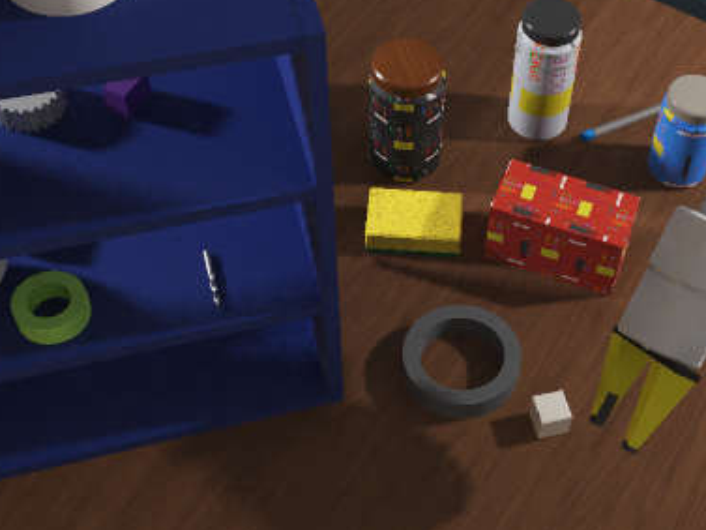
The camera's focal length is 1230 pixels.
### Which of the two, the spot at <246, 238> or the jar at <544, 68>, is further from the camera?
The jar at <544, 68>.

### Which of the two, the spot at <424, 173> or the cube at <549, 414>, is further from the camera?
The spot at <424, 173>.

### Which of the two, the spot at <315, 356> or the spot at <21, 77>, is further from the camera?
The spot at <315, 356>.

